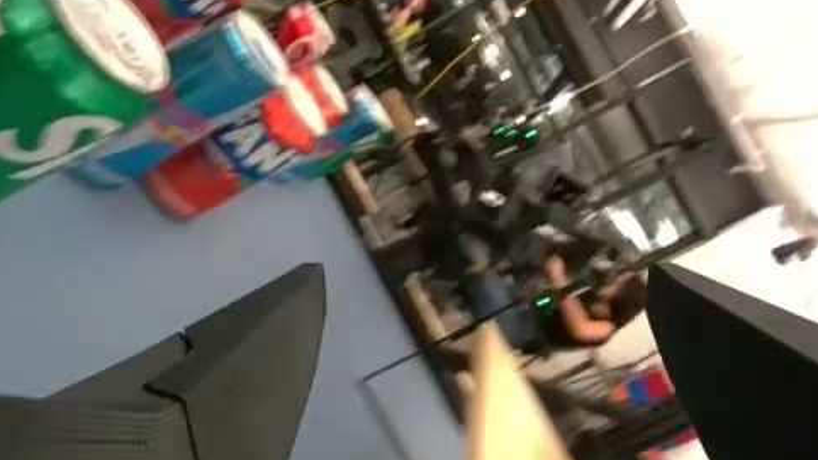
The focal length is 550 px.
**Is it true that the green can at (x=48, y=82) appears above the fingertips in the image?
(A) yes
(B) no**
(A)

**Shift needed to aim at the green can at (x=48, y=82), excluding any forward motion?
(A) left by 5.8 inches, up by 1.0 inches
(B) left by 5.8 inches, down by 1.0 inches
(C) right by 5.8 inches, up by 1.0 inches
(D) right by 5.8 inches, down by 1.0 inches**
(A)

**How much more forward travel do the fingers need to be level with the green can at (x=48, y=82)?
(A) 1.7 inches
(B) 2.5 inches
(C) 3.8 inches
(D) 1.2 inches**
(C)

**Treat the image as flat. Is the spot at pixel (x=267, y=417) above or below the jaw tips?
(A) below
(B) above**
(A)

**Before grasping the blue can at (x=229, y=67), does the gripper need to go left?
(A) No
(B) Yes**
(B)

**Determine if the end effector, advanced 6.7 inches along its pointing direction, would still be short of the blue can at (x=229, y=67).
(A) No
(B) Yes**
(B)

